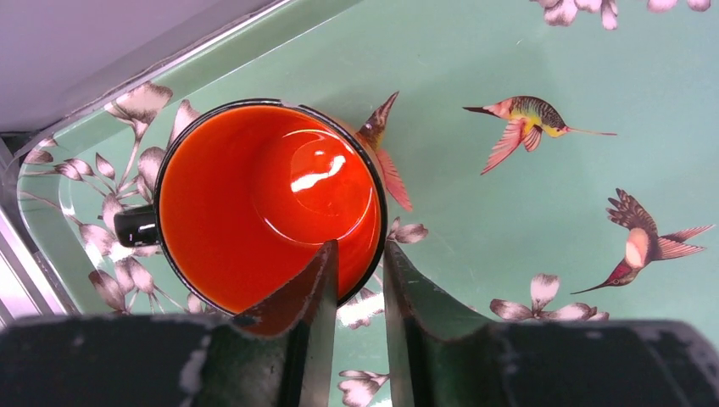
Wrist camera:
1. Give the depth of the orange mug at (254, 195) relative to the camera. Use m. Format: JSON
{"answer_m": 0.186}
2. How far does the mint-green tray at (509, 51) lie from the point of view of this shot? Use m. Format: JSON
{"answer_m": 0.198}
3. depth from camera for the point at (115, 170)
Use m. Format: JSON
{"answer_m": 0.227}
